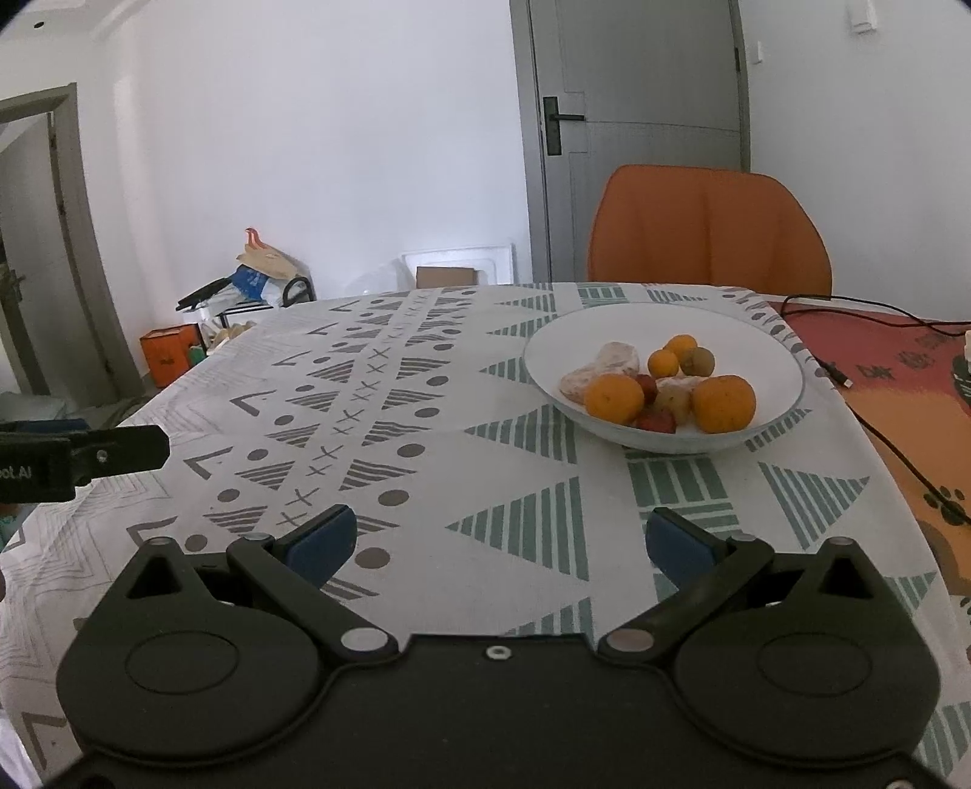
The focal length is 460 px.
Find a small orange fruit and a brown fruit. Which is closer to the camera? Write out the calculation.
Small orange fruit: at (615, 398), depth ≈ 26.8 cm
Brown fruit: at (699, 360), depth ≈ 31.5 cm
Depths: 26.8 < 31.5
Closer: small orange fruit
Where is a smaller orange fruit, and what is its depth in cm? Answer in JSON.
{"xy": [662, 365], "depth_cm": 31.9}
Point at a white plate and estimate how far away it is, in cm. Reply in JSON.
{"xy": [568, 343], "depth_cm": 35.7}
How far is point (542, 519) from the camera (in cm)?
23.0
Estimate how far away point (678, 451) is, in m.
0.243
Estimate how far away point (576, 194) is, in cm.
154.4
